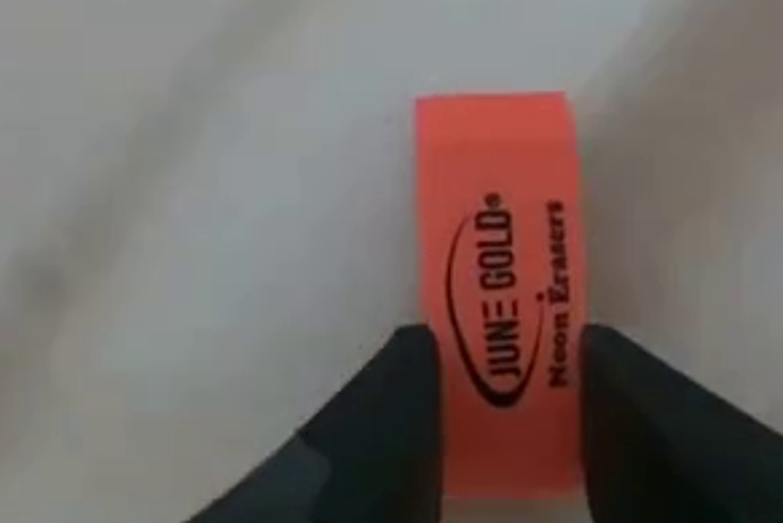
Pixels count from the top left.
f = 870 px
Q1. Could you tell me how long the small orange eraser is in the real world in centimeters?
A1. 4.8 centimetres

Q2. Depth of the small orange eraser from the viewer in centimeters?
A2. 10.5 centimetres

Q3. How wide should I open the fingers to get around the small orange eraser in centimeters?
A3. 2.0 centimetres

